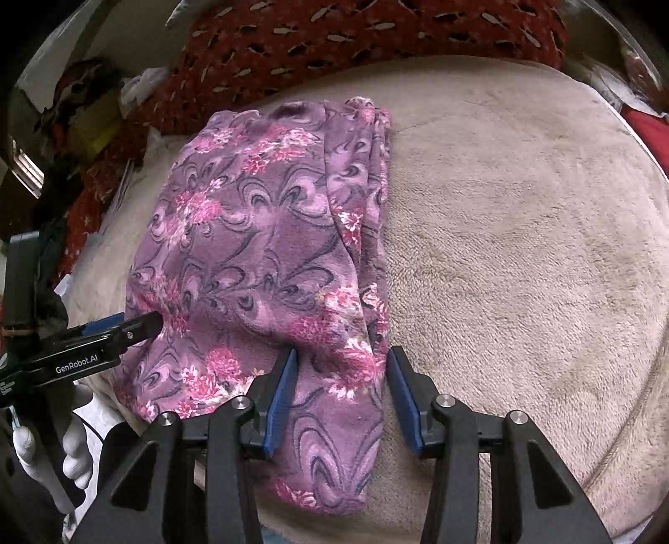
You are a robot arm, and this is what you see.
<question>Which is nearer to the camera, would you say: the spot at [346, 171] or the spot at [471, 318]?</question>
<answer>The spot at [471, 318], it seems.</answer>
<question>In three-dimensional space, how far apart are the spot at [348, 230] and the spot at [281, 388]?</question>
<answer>The distance is about 8.2 cm.</answer>
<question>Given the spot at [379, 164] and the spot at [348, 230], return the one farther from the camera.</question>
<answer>The spot at [379, 164] is further.</answer>
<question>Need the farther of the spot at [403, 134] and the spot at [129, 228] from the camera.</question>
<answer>The more distant is the spot at [129, 228].</answer>
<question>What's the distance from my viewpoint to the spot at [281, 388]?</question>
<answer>Depth: 9.0 cm.</answer>
